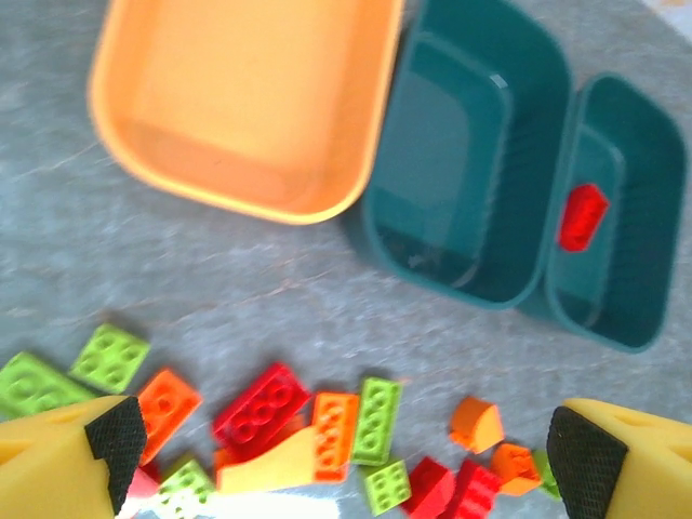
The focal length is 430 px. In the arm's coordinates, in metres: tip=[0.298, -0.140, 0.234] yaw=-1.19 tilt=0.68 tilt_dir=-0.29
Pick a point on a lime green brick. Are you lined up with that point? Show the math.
Lime green brick: pixel (387, 487)
Going straight down, the gripper lands at: (204, 330)
Offset right in the picture ≈ 0.133 m
Offset up in the picture ≈ -0.125 m
Picture right, in the arm's axes = (cos(yaw), sin(yaw)) = (cos(-1.19), sin(-1.19)) = (0.372, -0.928)
Picture up, in the arm's axes = (-sin(yaw), cos(yaw)) = (0.928, 0.372)
Move = offset right * picture right + offset up * picture up = 0.133 * (0.372, -0.928) + (-0.125) * (0.928, 0.372) = (-0.067, -0.170) m
Target = tip + move = (0.298, -0.140) + (-0.067, -0.170) = (0.231, -0.310) m
Distance to move = sqrt((-0.067)^2 + (-0.170)^2) = 0.183 m
Lined up (within 0.02 m)? 0.183 >= 0.02, so no
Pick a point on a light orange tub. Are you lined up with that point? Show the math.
Light orange tub: pixel (241, 105)
Going straight down, the gripper lands at: (204, 330)
Offset right in the picture ≈ 0.024 m
Offset up in the picture ≈ 0.163 m
Picture right, in the arm's axes = (cos(yaw), sin(yaw)) = (cos(-1.19), sin(-1.19)) = (0.372, -0.928)
Picture up, in the arm's axes = (-sin(yaw), cos(yaw)) = (0.928, 0.372)
Move = offset right * picture right + offset up * picture up = 0.024 * (0.372, -0.928) + 0.163 * (0.928, 0.372) = (0.160, 0.038) m
Target = tip + move = (0.298, -0.140) + (0.160, 0.038) = (0.458, -0.102) m
Distance to move = sqrt(0.160^2 + 0.038^2) = 0.164 m
Lined up (within 0.02 m)? 0.164 >= 0.02, so no
